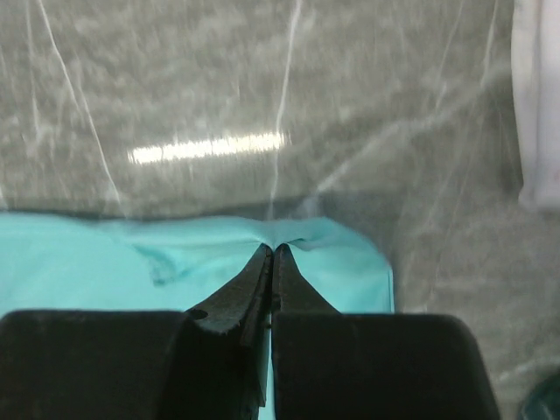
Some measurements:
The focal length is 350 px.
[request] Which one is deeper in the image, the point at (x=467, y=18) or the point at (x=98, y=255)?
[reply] Farther: the point at (x=98, y=255)
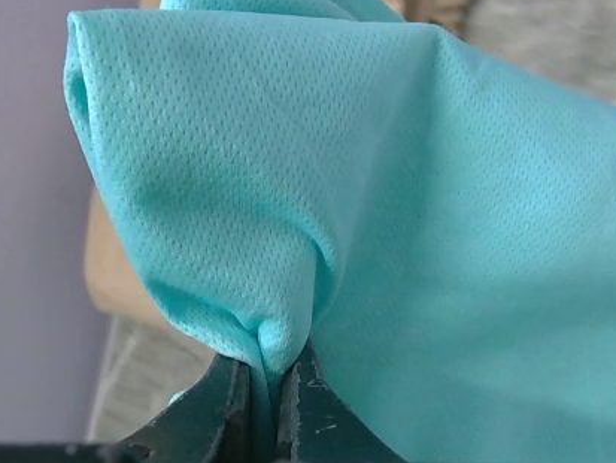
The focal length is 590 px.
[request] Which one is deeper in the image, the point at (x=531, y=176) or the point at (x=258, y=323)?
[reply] Farther: the point at (x=531, y=176)
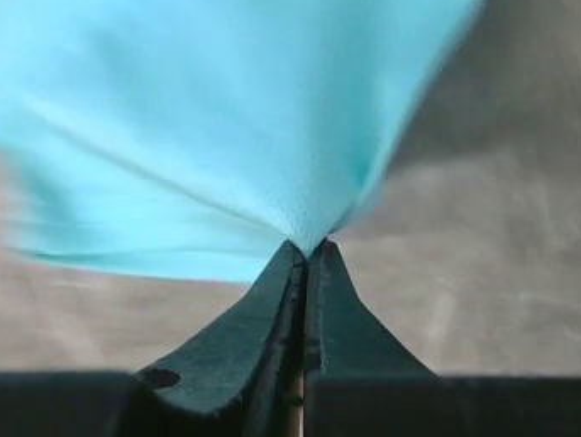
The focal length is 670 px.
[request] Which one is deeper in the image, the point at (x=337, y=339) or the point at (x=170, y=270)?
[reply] Farther: the point at (x=170, y=270)
